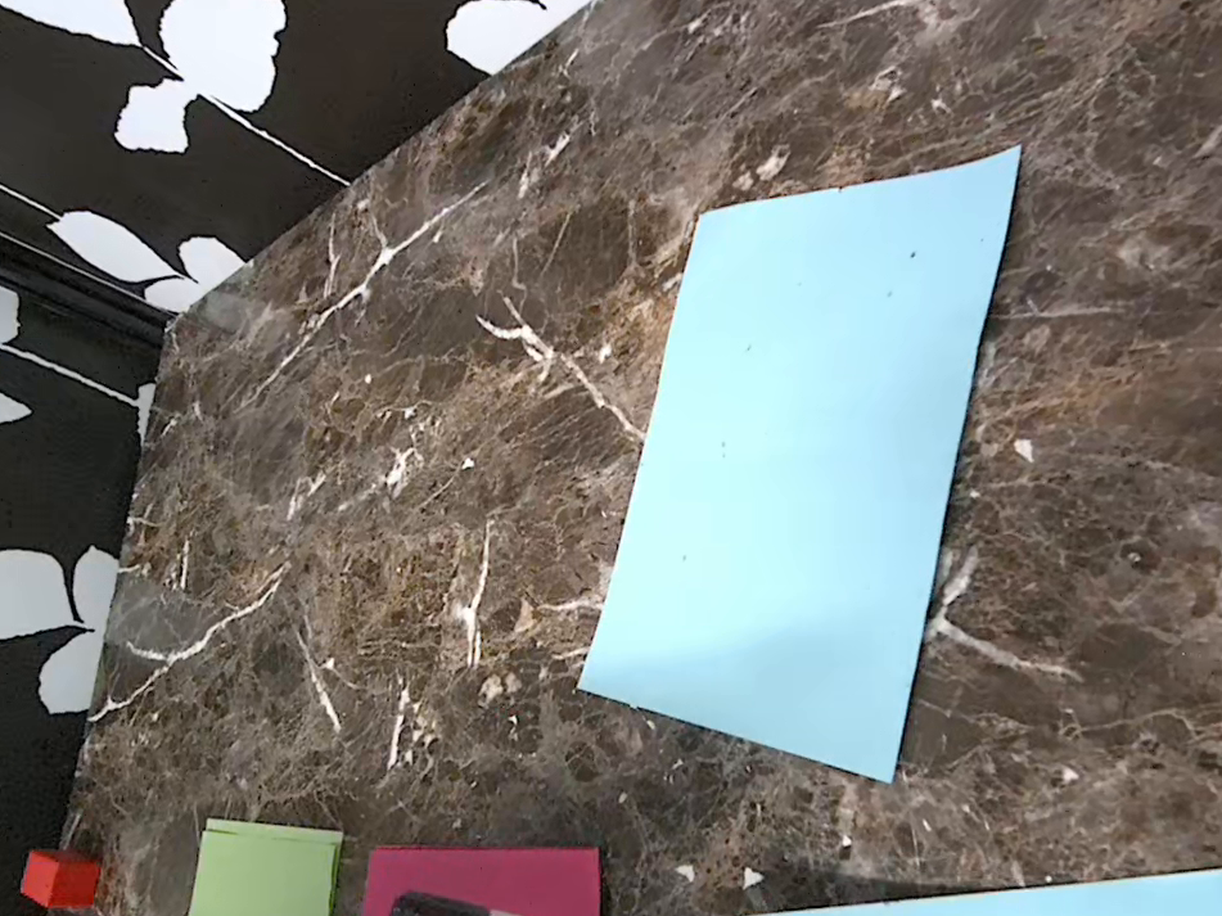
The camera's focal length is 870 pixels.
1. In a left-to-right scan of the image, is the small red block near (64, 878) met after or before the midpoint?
before
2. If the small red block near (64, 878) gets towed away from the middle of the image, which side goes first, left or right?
left
